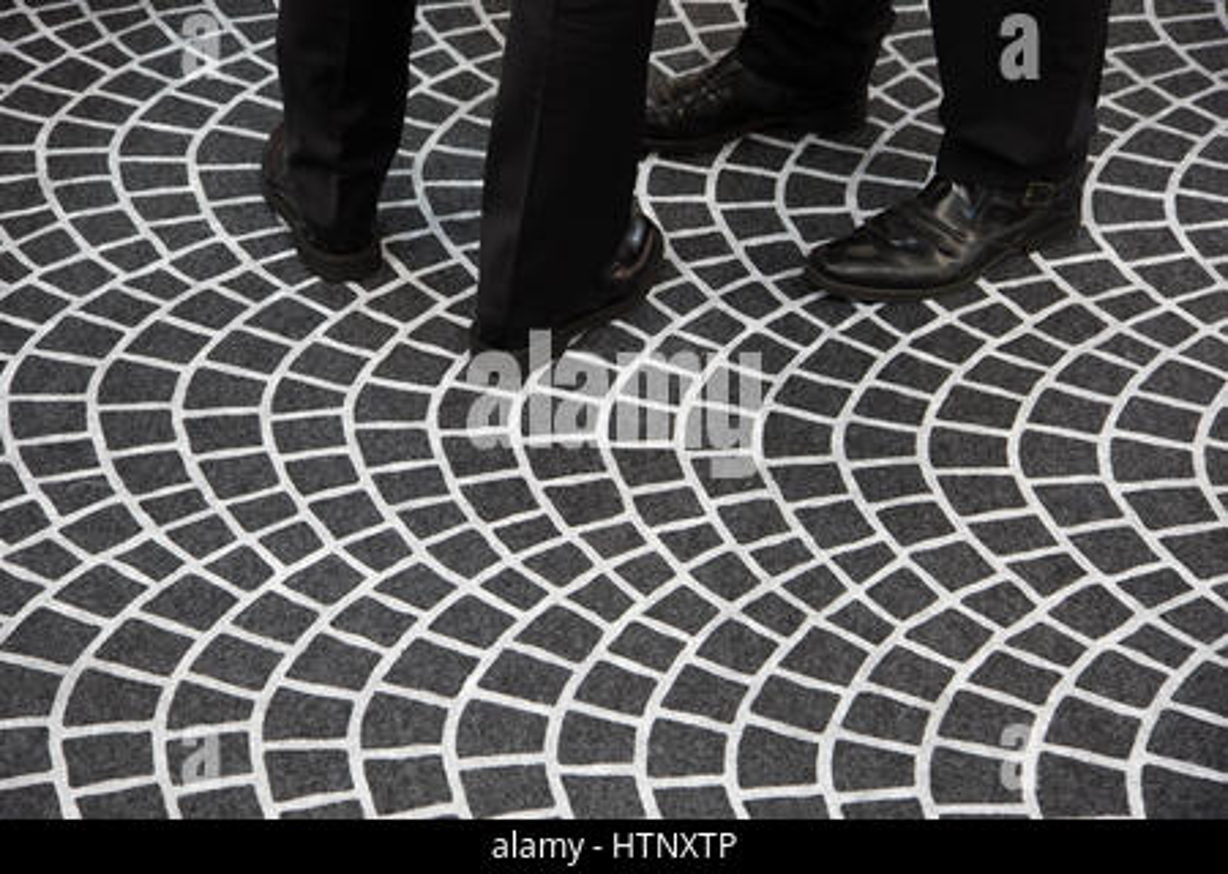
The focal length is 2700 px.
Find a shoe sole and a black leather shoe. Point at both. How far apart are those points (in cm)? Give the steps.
Shoe sole: pixel (940, 288), depth ≈ 258.0 cm
Black leather shoe: pixel (945, 241), depth ≈ 258.2 cm
Difference across the image ≈ 4.5 cm
Depth difference = 258.2 - 258.0 = 0.2 cm
Straight-line distance = sqrt(difference across the image^2 + depth difference^2) = sqrt(4.5^2 + 0.2^2) = 4.5 cm
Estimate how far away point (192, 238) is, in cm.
260.0
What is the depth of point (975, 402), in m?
2.46
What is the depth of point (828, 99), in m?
2.73
